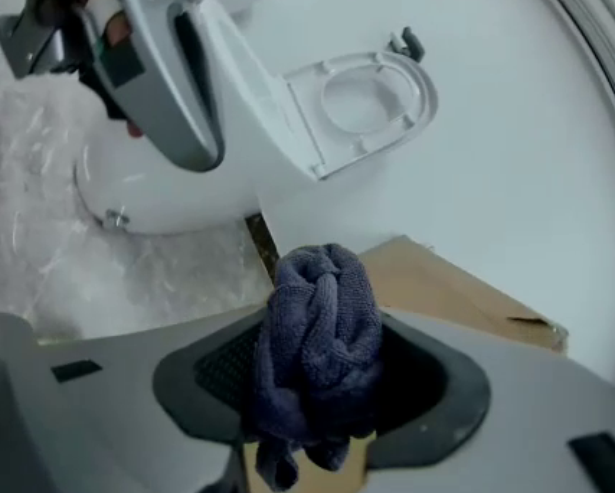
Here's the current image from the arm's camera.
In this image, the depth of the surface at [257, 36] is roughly 81.8 centimetres.
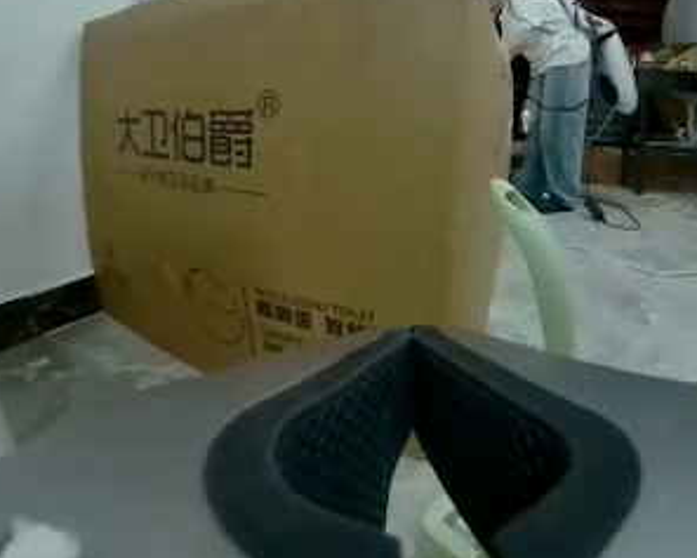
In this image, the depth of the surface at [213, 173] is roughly 46.8 centimetres.
